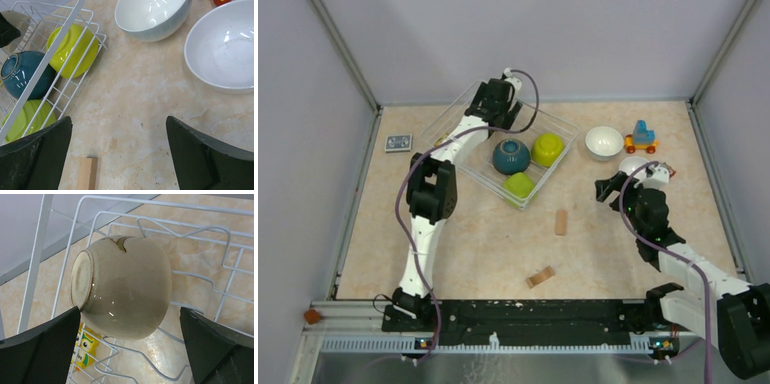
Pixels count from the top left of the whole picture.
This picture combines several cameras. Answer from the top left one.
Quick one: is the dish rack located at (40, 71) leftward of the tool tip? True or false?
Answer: true
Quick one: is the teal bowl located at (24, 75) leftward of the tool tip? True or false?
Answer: true
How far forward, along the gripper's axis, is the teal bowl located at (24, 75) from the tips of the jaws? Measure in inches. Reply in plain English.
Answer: The forward offset of the teal bowl located at (24, 75) from the gripper's fingertips along the tool axis is 6.5 in.
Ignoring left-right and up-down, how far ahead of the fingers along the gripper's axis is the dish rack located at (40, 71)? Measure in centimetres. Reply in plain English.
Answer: To be level with the dish rack located at (40, 71), the gripper must still advance 10.7 cm.
